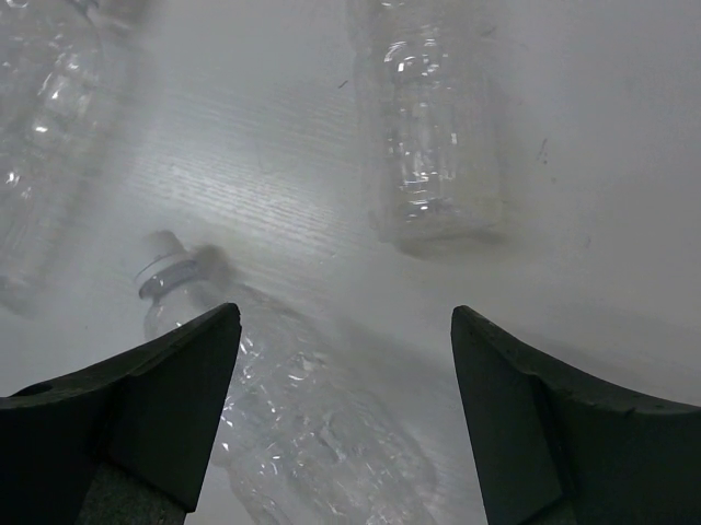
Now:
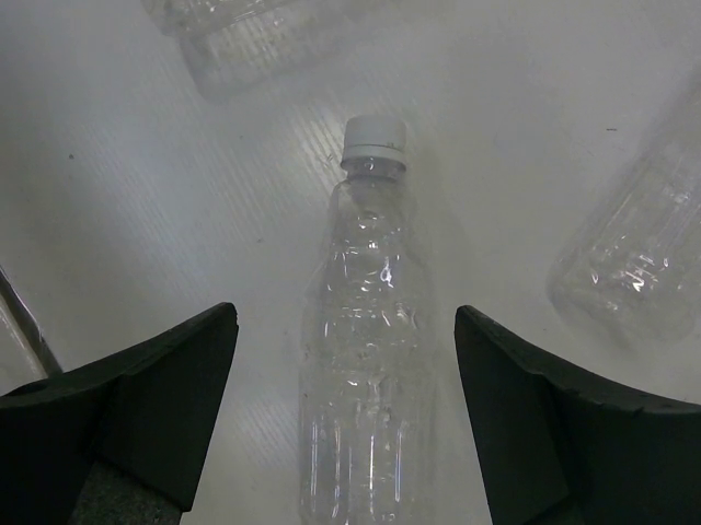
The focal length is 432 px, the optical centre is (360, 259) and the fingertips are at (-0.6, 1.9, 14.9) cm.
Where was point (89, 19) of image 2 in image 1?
out of view
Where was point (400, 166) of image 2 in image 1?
[189, 263]
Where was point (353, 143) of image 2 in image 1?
[135, 275]
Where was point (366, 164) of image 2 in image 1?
[156, 283]
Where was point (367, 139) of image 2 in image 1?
[142, 265]
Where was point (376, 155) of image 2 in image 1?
[158, 271]
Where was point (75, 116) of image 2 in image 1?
out of view
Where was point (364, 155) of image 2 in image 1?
[148, 278]
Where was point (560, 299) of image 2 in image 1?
[411, 245]
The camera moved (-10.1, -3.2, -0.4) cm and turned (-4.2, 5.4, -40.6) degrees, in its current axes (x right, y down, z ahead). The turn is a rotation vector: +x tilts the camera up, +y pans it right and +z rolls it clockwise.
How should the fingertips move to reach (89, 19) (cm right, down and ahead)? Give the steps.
Same point in image 1: out of view, so can't triangulate
Depth by eye ≈ 24.3 cm
Right of the camera ≈ -15.5 cm
Down from the camera ≈ -13.8 cm
From the fingertips = (right, down, depth) − fingertips = (-15.5, -13.8, 24.3) − (-0.6, 1.9, 14.9) = (-14.9, -15.7, 9.4) cm
Would the fingertips close on that exact spot? no
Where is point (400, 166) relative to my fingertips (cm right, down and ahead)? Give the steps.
Same point in image 1: (189, 263)
Lens distortion: small
Without the rotation = (189, 263) rotated by (4.2, -5.4, 40.6) degrees = (193, 101)
Shift in x = 193 − 400 = -207 px
Pixels from centre = 193 − 360 = -167 px
Depth = (focal length × move right − pixels from centre × move ahead) ÷ shift = (432 × (-10.1) − (-167) × (-0.4)) ÷ (-207) = (-4363.2 − 66.8) ÷ (-207) = -4430 ÷ (-207) = 21.4 cm
Right of the camera = (x − centre x) × depth ÷ focal length = (400 − 360) × 21.4 ÷ 432 = 2.0 cm
Down from the camera = (y − centre y) × depth ÷ focal length = (166 − 259) × 21.4 ÷ 432 = -4.6 cm
From the fingertips = (right, down, depth) − fingertips = (2.0, -4.6, 21.4) − (-0.6, 1.9, 14.9) = (2.6, -6.5, 6.5) cm
Would the fingertips close on that exact spot? no
